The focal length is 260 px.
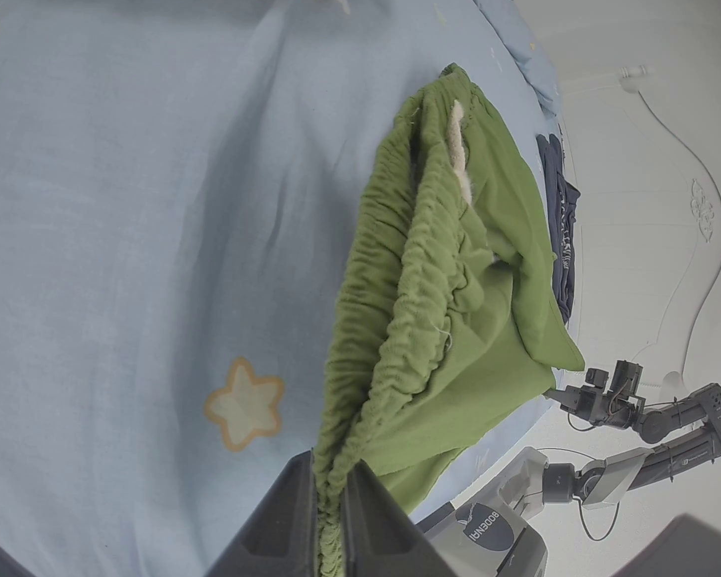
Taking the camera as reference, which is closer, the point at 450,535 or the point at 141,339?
the point at 141,339

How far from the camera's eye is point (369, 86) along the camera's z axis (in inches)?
5.48

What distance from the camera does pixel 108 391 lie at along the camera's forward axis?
0.183 feet

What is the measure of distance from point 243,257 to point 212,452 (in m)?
0.078

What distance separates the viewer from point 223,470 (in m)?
0.080

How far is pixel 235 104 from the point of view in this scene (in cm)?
8.7

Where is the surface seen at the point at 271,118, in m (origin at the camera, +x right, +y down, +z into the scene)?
(-0.036, -0.075, 0.099)

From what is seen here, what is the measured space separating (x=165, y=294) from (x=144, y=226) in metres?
0.024

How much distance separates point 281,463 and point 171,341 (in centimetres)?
7.4

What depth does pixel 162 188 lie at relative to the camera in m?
0.071

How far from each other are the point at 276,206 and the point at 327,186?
0.096 ft

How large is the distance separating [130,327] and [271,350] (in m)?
0.053

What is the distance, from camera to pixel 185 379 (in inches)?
2.93

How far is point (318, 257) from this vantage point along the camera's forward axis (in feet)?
0.375

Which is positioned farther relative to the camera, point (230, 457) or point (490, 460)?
point (490, 460)

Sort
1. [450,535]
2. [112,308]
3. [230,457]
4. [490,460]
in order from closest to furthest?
[112,308] → [230,457] → [450,535] → [490,460]

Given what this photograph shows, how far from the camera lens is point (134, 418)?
2.37 inches

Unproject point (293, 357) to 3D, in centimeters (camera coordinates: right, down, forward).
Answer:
(-2.8, 2.9, 10.5)

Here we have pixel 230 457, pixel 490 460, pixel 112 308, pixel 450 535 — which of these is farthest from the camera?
pixel 490 460

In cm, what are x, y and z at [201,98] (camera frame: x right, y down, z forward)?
(-5.8, -7.7, 7.8)

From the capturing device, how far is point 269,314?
98 millimetres

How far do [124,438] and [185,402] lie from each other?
27mm
